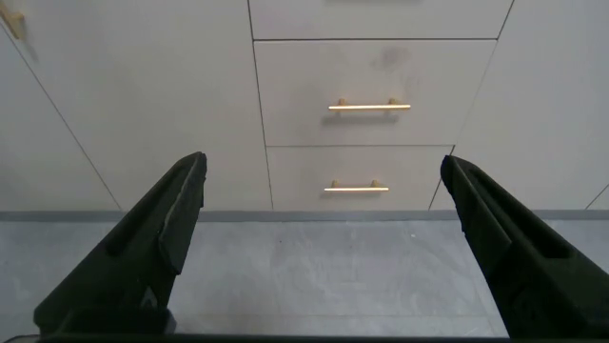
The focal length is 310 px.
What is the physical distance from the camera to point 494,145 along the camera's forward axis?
0.702 m

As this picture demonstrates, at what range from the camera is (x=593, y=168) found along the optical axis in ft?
2.512

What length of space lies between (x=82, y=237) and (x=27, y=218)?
8.24 inches

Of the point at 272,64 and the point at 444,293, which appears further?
the point at 444,293

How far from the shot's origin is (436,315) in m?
0.710

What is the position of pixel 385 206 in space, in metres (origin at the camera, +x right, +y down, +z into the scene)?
(0.225, 0.095, 0.857)

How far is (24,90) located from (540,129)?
3.432ft

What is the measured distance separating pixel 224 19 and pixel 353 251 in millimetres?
621

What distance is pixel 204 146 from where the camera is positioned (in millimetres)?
689

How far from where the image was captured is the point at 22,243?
873mm

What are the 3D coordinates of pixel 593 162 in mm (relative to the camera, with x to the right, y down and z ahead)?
(698, -22, 751)

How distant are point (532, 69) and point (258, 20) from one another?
0.503 m

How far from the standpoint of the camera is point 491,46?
1.777ft

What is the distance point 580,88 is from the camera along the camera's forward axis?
604 millimetres

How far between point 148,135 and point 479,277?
85.1 cm

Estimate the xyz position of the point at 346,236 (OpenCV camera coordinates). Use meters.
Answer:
(0.119, 0.179, 0.864)

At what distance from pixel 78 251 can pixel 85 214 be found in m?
0.099

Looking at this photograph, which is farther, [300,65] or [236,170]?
[236,170]

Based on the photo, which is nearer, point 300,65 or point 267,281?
point 300,65

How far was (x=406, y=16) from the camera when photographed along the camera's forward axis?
505 millimetres

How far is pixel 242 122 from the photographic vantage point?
64.3 cm
